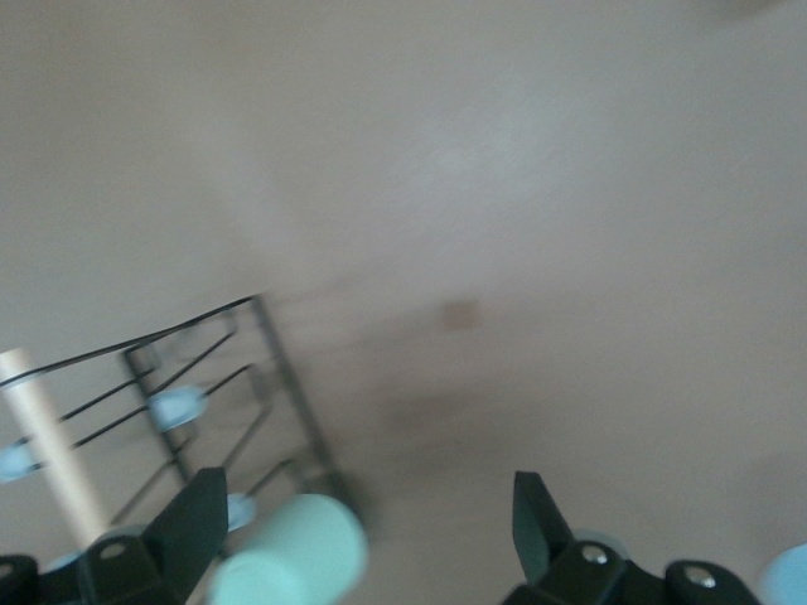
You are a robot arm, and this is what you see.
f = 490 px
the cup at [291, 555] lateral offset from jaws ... Left by 2.3in.
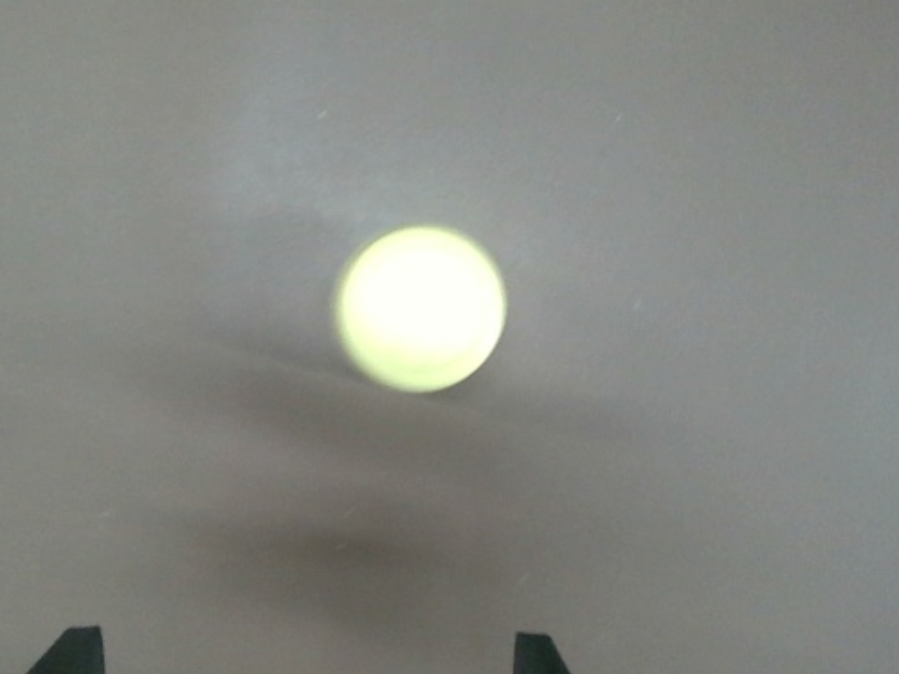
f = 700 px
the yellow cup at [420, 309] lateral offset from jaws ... Right by 1.2in.
